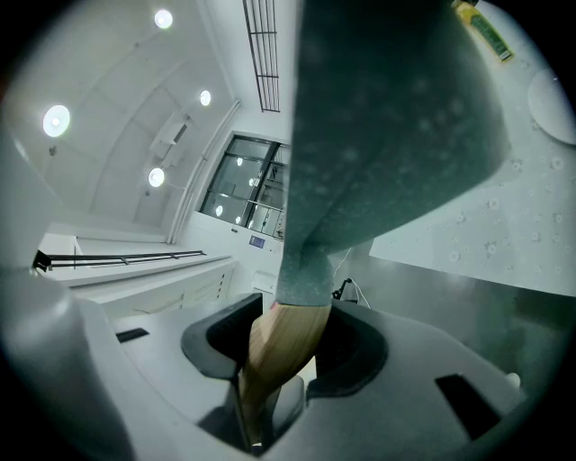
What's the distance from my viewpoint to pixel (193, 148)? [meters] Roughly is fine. 3.64 meters
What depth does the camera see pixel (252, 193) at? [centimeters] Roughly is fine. 446 centimeters
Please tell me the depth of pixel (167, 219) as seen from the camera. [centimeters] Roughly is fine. 368 centimeters
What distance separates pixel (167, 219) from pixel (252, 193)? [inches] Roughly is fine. 120 inches
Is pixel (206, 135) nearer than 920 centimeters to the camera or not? Yes
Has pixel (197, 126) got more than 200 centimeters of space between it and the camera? Yes
